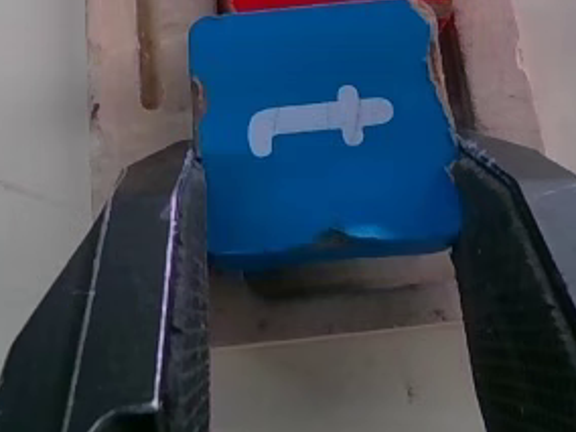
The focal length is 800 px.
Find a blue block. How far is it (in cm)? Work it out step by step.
Pixel: (325, 128)
Edges: (312, 8), (337, 258)
Apparent span = √((337 - 312)² + (258 - 8)²) = 251 px
Physical span ≈ 3.2 cm
Distance = focal length · physical span / apparent span = 800 · 3.2 / 251 = 10.2 cm
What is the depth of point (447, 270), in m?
0.106
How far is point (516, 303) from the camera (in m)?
0.073
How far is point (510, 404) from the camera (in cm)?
7.4
